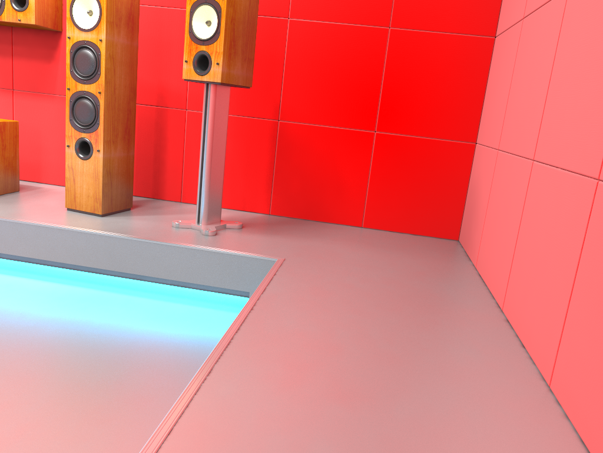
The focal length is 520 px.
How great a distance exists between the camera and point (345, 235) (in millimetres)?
2540

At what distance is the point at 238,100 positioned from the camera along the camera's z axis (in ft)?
8.90

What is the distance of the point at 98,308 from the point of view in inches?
79.2

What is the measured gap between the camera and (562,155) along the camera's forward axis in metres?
1.37

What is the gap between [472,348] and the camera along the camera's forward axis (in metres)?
1.42

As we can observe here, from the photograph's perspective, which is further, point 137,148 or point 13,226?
point 137,148

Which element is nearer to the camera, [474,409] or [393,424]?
[393,424]

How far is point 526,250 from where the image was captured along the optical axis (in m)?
1.56

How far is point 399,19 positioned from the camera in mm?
2517

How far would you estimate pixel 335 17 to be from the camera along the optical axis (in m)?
2.56

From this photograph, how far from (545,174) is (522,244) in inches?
9.4

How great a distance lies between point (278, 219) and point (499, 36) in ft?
4.47

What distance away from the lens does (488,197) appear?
216cm

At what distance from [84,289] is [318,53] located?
1557 millimetres

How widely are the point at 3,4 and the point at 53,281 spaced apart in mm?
1419

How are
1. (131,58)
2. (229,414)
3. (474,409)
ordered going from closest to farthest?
(229,414), (474,409), (131,58)

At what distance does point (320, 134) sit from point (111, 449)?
1845 millimetres

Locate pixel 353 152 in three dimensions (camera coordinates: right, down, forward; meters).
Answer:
(0.26, -0.38, 2.68)

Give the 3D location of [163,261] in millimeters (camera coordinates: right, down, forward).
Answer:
(-555, 138, 2099)

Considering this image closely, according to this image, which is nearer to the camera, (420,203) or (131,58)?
(131,58)

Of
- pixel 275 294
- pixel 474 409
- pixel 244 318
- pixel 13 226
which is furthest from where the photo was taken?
pixel 13 226

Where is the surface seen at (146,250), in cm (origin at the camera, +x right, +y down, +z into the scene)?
(-62, 10, 210)

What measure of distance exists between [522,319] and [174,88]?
206 centimetres
